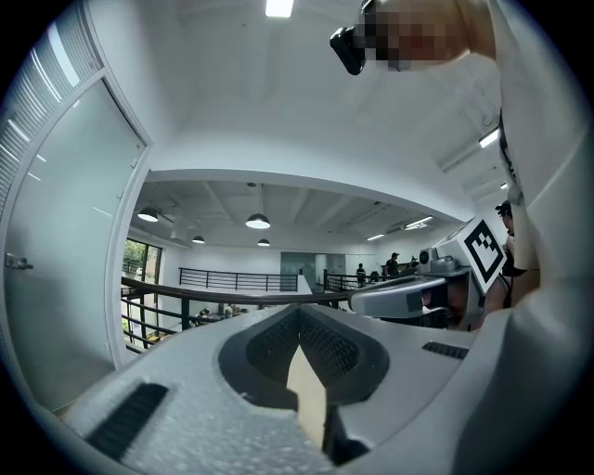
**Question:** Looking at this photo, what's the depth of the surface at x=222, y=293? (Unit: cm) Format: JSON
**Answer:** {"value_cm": 106.7}

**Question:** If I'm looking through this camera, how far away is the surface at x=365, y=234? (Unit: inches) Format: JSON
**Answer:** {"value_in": 288.2}

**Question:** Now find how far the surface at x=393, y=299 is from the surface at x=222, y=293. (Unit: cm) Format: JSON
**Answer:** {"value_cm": 127.4}

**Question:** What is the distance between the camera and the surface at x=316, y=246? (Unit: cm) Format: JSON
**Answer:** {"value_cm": 701.0}

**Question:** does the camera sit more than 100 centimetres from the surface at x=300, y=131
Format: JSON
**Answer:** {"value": true}

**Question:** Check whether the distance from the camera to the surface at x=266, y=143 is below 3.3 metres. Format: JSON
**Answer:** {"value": true}

